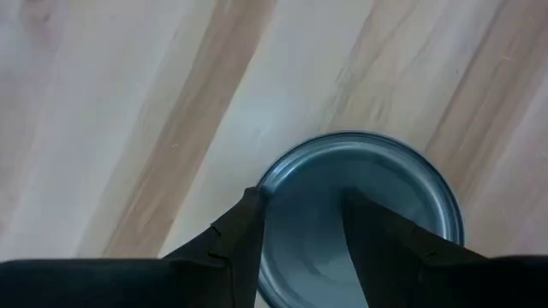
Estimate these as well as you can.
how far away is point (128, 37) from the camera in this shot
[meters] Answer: 0.149
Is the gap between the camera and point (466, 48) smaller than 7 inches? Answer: Yes.
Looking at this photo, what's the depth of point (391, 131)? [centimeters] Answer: 13.7
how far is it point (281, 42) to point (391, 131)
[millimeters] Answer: 71
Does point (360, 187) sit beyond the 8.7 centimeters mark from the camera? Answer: Yes.
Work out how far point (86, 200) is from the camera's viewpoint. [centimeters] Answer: 15.3
